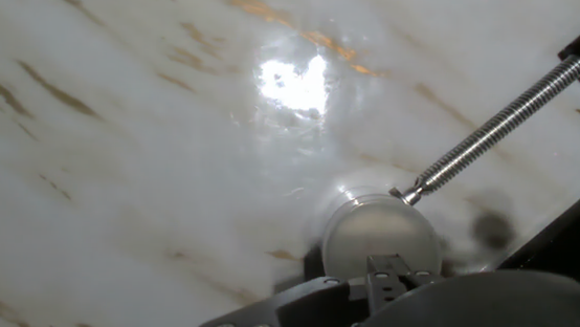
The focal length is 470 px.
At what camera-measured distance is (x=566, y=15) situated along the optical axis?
12.85 inches

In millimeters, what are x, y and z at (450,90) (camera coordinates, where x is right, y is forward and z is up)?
(114, 331, 52)

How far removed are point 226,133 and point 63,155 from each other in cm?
11.8

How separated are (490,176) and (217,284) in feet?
0.685

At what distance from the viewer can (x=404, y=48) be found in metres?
0.333

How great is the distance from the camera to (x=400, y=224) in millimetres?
263

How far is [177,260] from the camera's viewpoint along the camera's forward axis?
0.344 metres

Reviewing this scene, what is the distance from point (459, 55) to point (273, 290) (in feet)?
0.699

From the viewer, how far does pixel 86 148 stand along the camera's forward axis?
0.346 m

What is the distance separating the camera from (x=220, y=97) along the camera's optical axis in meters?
0.340

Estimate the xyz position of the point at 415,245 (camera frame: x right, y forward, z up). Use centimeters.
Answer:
(6.9, 25.8, -4.5)

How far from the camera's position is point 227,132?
0.340 meters

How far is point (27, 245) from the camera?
34.9 cm

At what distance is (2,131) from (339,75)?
9.68 inches

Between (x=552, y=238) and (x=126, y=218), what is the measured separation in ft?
0.974

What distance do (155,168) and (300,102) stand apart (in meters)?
0.115

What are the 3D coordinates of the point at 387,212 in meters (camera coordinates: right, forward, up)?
(0.055, 0.267, -0.028)

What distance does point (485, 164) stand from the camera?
33.1 centimetres
